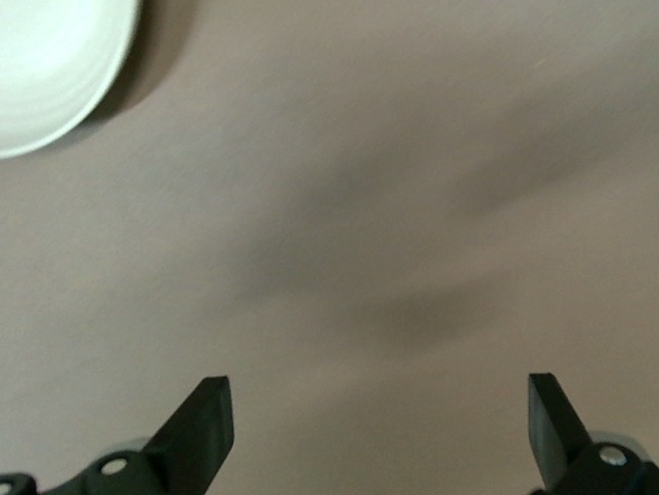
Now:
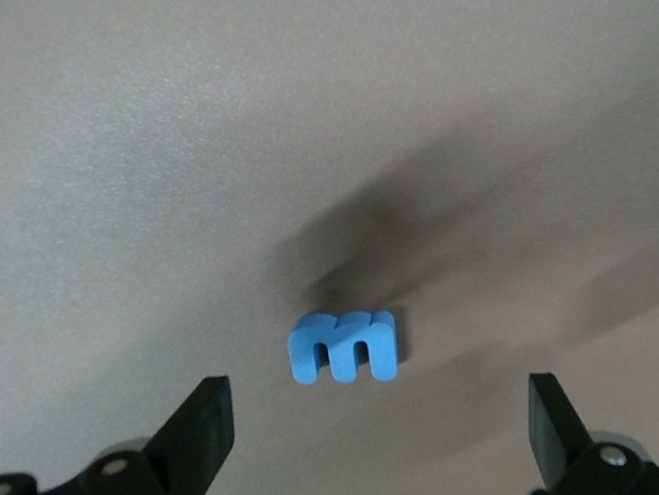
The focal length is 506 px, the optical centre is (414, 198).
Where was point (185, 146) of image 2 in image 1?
hidden
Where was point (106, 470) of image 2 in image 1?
on the gripper
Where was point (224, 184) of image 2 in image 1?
hidden
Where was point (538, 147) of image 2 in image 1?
[273, 486]
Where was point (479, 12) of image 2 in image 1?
[242, 435]
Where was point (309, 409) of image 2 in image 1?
out of view
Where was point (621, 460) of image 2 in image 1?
on the gripper
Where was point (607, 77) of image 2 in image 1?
[301, 467]
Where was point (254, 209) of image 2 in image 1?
hidden
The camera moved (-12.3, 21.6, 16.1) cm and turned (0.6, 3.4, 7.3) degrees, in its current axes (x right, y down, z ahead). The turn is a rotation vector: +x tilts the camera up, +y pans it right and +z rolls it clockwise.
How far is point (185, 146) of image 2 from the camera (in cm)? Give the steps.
In image 1: hidden, so can't triangulate
Estimated depth ~ 15.6 cm
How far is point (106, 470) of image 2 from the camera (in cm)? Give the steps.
In image 1: it moves with the camera, so can't triangulate
Estimated depth ~ 10.1 cm
